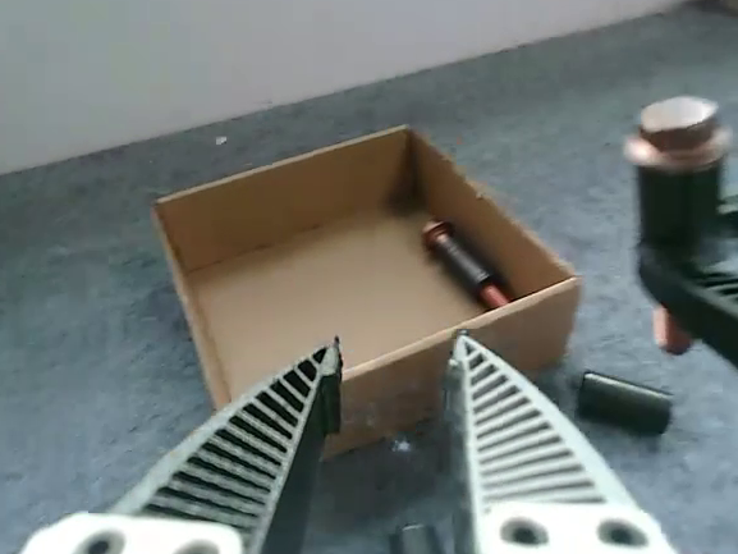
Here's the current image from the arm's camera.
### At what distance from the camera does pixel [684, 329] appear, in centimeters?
~12.8 centimeters

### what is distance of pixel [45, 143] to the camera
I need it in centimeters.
~42.3 centimeters

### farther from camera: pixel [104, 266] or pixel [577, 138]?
Pixel [577, 138]

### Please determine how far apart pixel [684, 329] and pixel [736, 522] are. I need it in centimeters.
~13.0 centimeters

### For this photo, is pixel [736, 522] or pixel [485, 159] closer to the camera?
Pixel [736, 522]

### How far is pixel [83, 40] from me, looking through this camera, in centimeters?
~38.7 centimeters

